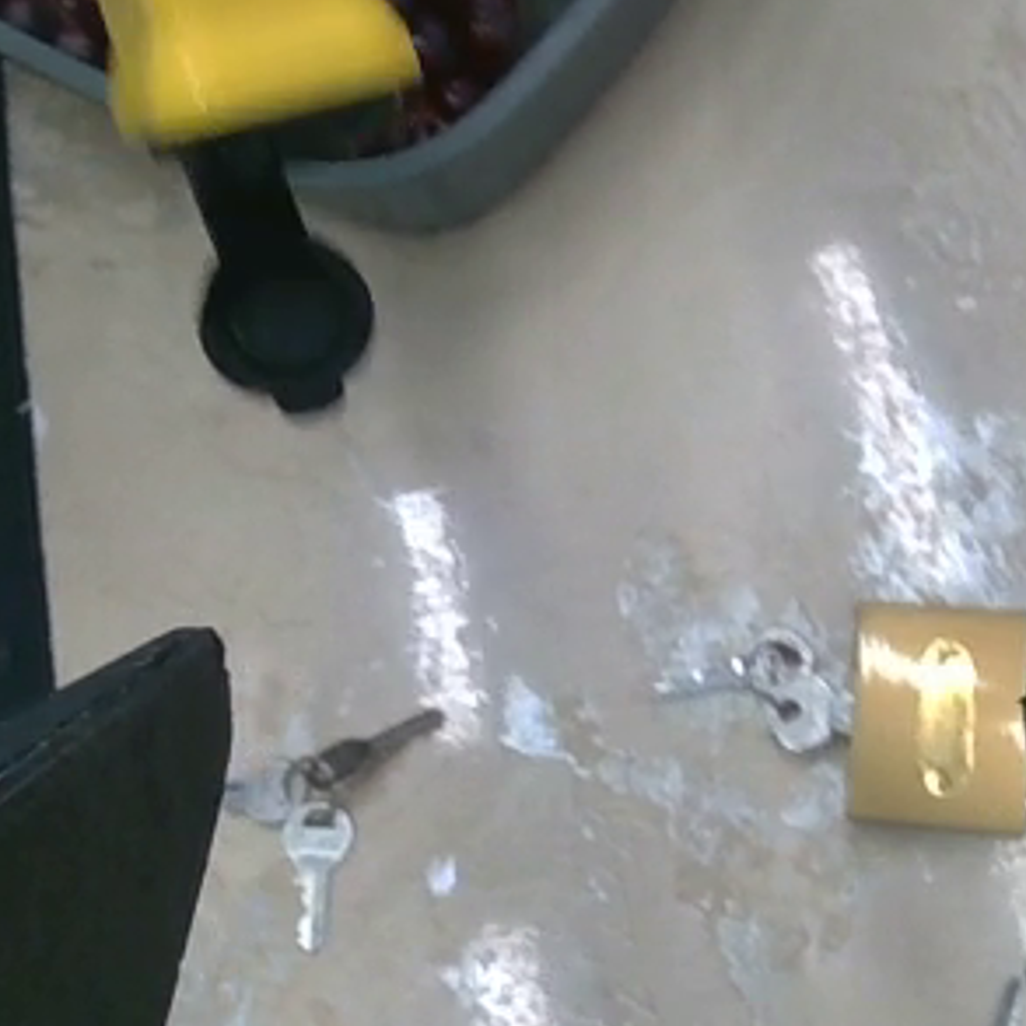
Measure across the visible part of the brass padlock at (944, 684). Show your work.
Real span ≈ 5.6 cm
Edge pixels: (936, 828), (949, 607)
Span in the image = sqrt((949 - 936)^2 + (828 - 607)^2) = 221 px
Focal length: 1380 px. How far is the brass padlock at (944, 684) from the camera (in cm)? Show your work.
Distance from the camera = focal length * real span / span in the image = 1380 * 5.6 / 221 = 35.0 cm
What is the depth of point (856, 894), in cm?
35.4
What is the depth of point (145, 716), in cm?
12.3
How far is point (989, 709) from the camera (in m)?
0.348
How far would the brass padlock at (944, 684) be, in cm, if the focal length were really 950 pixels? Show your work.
Distance from the camera = focal length * real span / span in the image = 950 * 5.6 / 221 = 24.1 cm
